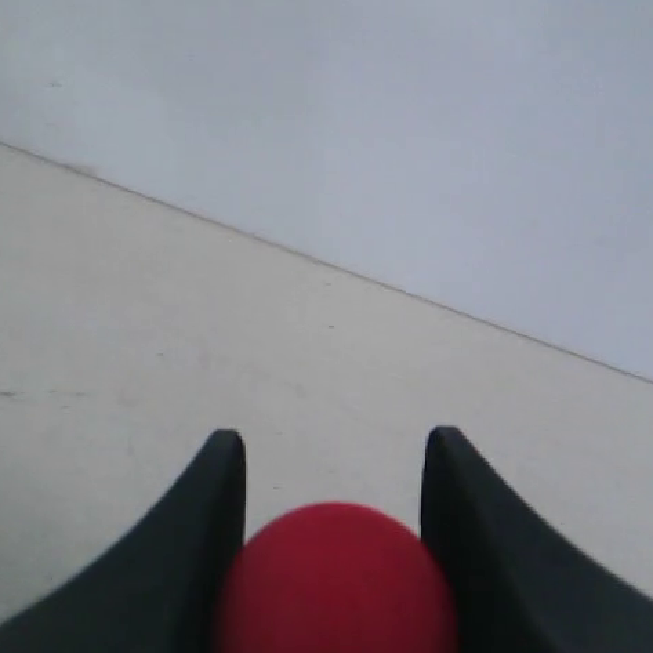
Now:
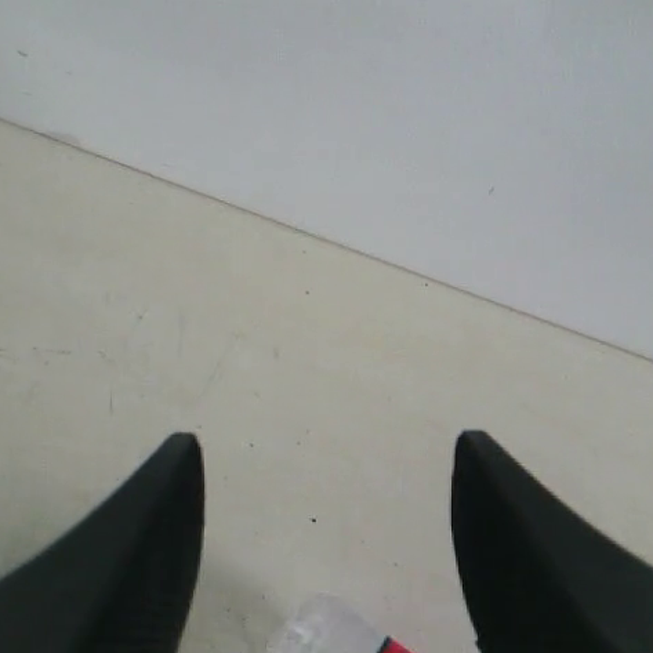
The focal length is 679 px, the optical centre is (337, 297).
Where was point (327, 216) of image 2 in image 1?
[351, 248]
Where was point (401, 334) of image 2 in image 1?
[425, 368]
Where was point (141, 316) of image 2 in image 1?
[160, 354]
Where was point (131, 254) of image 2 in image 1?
[149, 289]
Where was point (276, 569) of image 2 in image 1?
hidden
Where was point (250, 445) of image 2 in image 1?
[275, 488]
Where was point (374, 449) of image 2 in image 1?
[402, 489]
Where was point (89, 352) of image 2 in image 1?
[107, 393]
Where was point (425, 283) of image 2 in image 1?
[448, 315]
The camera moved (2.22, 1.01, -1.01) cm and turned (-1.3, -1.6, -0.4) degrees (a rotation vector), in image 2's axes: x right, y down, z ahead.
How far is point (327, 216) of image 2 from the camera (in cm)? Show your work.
Same point in image 1: (351, 248)
Lens distortion: small
With the camera's turn undone = (351, 248) rotated by (1.3, 1.6, 0.4) degrees = (370, 233)
Parallax in x = 370 − 327 = 43 px
Pixels from centre = 370 − 337 = 33 px
Depth = (focal length × move right − pixels from centre × move ahead) / parallax = (679 × 2.22 − 33 × (-1.01)) / 43 = (1507.38 − (-33.33)) / 43 = 1540.71 / 43 = 35.8 cm
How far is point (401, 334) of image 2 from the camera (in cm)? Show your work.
Same point in image 1: (425, 368)
Lens distortion: small
With the camera's turn undone = (425, 368) rotated by (1.3, 1.6, 0.4) degrees = (444, 353)
Parallax in x = 444 − 401 = 43 px
Pixels from centre = 444 − 337 = 107 px
Depth = (focal length × move right − pixels from centre × move ahead) / parallax = (679 × 2.22 − 107 × (-1.01)) / 43 = (1507.38 − (-108.07)) / 43 = 1615.45 / 43 = 37.6 cm
